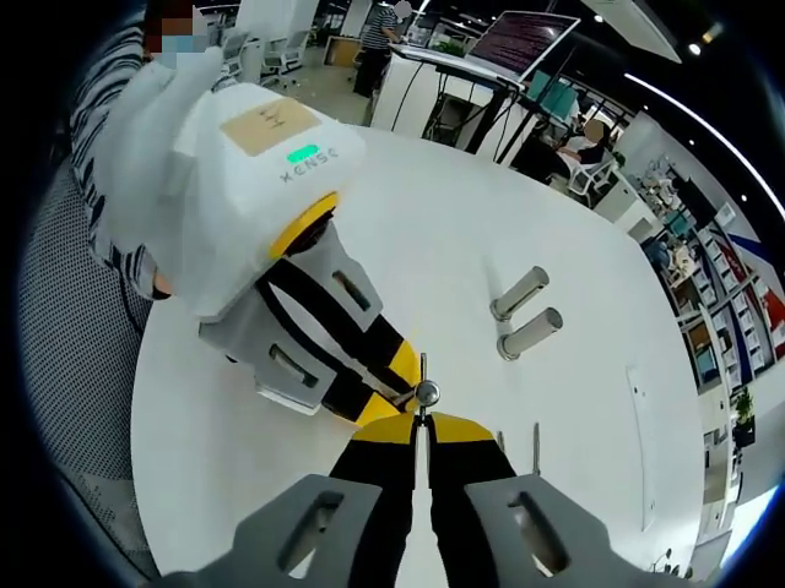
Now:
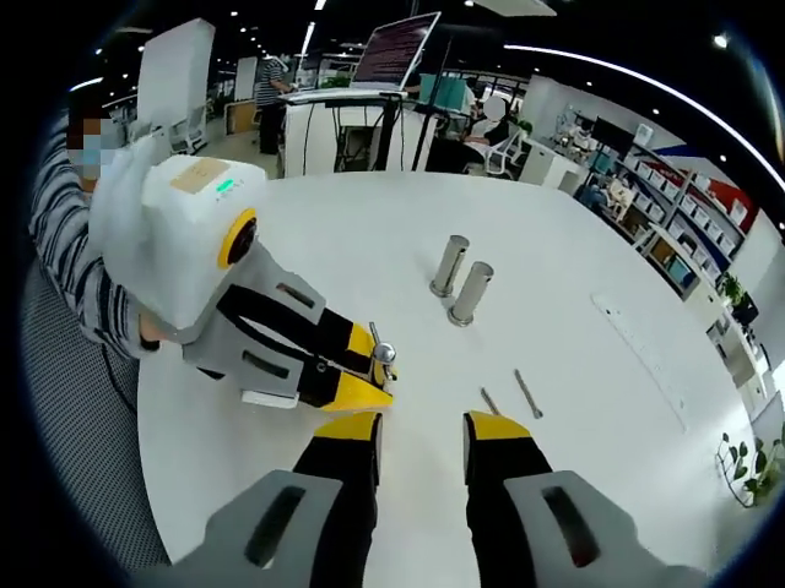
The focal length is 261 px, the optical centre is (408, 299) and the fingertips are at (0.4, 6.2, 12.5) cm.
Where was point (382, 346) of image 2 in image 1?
[427, 385]
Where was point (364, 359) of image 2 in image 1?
[402, 382]
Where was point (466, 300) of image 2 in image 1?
[522, 337]
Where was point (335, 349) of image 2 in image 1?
[374, 362]
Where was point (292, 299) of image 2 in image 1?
[346, 294]
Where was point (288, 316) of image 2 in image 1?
[336, 312]
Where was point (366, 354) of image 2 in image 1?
[405, 378]
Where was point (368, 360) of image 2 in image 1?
[406, 386]
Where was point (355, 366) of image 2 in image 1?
[392, 384]
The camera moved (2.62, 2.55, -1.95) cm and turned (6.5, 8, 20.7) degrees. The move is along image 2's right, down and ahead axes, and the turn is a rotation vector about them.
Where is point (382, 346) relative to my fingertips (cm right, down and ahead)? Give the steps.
Same point in image 1: (427, 385)
Lens distortion: small
With the camera's turn undone = (427, 385) rotated by (-6.5, -8, -20.7) degrees = (427, 411)
Disparity in y = 411 - 346 = 65 px
Pixels from centre = 411 - 299 = 112 px
Depth = (focal length * move down - pixels from centre * move ahead) / disparity = (261 * 2.55 - 112 * (-1.95)) / 65 = (665.55 - (-218.4)) / 65 = 883.95 / 65 = 13.6 cm
Right of the camera = (x - centre x) * depth / focal length = (382 - 408) * 13.6 / 261 = -1.4 cm
Down from the camera = (y - centre y) * depth / focal length = (346 - 299) * 13.6 / 261 = 2.4 cm
From the fingertips = (right, down, depth) - fingertips = (-1.4, 2.4, 13.6) - (0.4, 6.2, 12.5) = (-1.8, -3.8, 1.1) cm
Would the fingertips close on that exact spot? no
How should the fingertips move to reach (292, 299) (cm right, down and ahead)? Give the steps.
Same point in image 1: (346, 294)
Lens distortion: small
With the camera's turn undone = (346, 294) rotated by (-6.5, -8, -20.7) degrees = (314, 354)
Disparity in y = 354 - 299 = 55 px
Pixels from centre = 354 - 299 = 55 px
Depth = (focal length * move down - pixels from centre * move ahead) / disparity = (261 * 2.55 - 55 * (-1.95)) / 55 = (665.55 - (-107.25)) / 55 = 772.8 / 55 = 14.1 cm
Right of the camera ~ -6.8 cm
Down from the camera ~ 0.0 cm
From the fingertips = (right, down, depth) - fingertips = (-6.8, 0.0, 14.1) - (0.4, 6.2, 12.5) = (-7.2, -6.2, 1.6) cm
Would the fingertips close on that exact spot? no
